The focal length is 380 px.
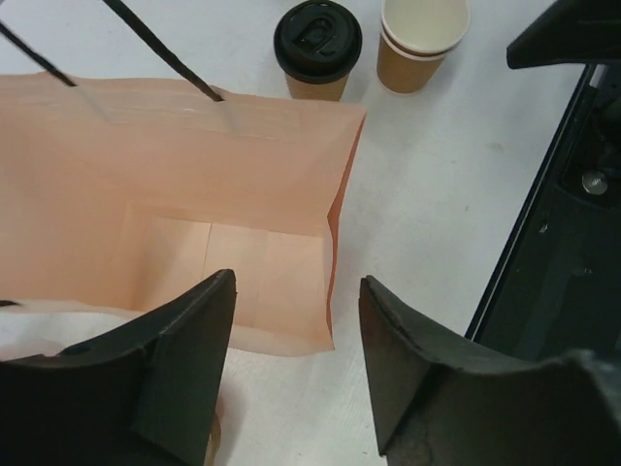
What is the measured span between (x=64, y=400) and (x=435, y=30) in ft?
1.373

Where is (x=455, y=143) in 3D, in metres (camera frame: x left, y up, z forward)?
(-0.176, 0.113, 0.456)

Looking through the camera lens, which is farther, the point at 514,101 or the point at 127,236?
the point at 514,101

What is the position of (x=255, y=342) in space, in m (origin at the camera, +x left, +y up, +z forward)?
(0.056, -0.112, 0.407)

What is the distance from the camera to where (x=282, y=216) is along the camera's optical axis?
39.1 cm

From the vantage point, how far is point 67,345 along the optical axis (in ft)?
1.331

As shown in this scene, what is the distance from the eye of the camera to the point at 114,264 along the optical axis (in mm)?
391

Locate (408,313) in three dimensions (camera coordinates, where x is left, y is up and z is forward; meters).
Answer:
(-0.027, -0.020, 0.101)

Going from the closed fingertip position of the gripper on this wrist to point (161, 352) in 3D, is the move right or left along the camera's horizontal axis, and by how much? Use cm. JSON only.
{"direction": "left", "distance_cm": 2.6}

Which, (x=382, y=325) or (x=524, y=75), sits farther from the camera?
(x=524, y=75)

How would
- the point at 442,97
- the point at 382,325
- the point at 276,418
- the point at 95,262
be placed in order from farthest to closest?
1. the point at 442,97
2. the point at 276,418
3. the point at 95,262
4. the point at 382,325

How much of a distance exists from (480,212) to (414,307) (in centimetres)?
13.6

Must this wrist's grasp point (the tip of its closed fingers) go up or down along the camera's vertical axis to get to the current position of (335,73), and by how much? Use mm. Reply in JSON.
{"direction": "up", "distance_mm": 176}

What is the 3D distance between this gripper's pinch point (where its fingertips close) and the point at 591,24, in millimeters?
183

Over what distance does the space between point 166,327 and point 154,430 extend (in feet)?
0.071

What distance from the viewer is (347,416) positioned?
1.293 ft

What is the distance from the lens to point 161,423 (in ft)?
0.264

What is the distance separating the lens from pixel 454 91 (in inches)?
18.47

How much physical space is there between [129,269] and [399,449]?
39.0 cm

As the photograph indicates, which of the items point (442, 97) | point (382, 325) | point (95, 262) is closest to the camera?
point (382, 325)

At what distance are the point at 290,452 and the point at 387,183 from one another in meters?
0.310

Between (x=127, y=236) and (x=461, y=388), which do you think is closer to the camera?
(x=461, y=388)

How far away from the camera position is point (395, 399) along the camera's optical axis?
8.7 centimetres

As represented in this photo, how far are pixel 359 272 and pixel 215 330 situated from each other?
0.313 metres

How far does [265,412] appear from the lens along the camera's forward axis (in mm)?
394

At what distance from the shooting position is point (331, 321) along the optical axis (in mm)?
410

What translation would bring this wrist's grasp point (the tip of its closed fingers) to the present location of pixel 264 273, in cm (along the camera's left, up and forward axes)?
(4.4, -2.3, 27.4)
